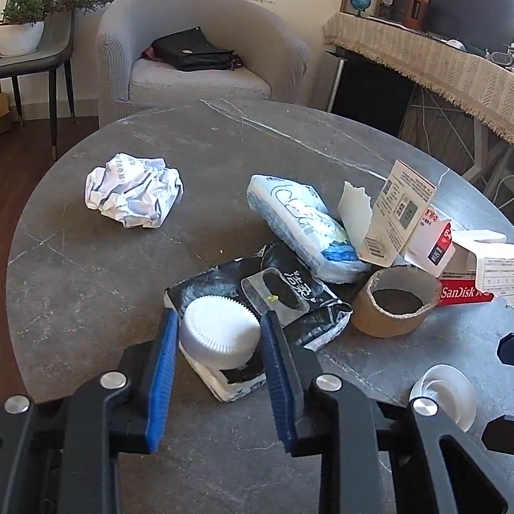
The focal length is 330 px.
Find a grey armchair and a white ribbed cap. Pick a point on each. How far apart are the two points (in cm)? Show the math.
Grey armchair: pixel (200, 84), depth ≈ 98.8 cm
White ribbed cap: pixel (220, 336), depth ≈ 11.5 cm
Offset in the image plane ≈ 52.9 cm
Depth offset = 98.8 − 11.5 = 87.3 cm
Total distance = √(offset in the image plane² + depth offset²) = √(52.9² + 87.3²) = 102.1 cm
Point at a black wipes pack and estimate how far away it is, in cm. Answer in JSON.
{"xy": [292, 304], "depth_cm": 14.0}
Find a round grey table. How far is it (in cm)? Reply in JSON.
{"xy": [115, 288], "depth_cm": 16.3}
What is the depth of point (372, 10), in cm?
130.4
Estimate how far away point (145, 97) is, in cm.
97.0
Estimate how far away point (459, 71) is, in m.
0.726
